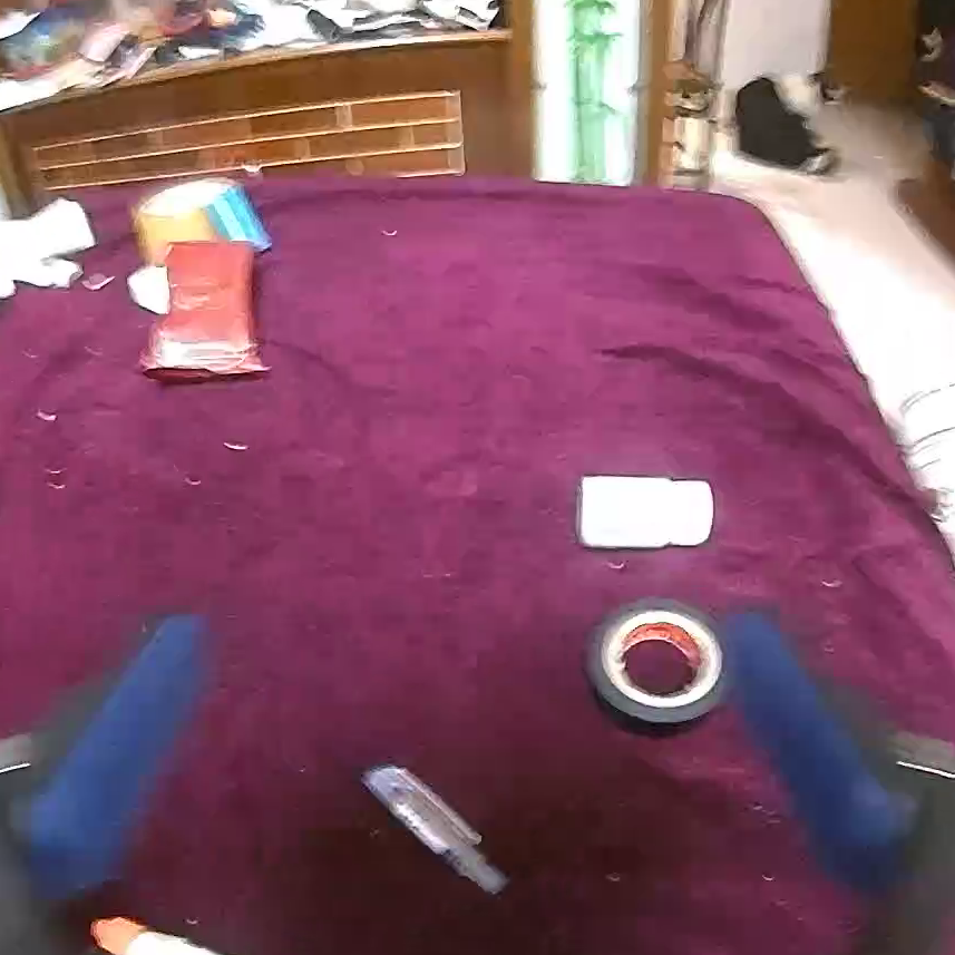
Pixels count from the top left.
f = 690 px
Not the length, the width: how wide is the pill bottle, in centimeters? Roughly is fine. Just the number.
4
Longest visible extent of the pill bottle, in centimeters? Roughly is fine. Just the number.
7
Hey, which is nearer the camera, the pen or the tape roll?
pen
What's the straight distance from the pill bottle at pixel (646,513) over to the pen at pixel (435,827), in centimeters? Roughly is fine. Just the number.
17
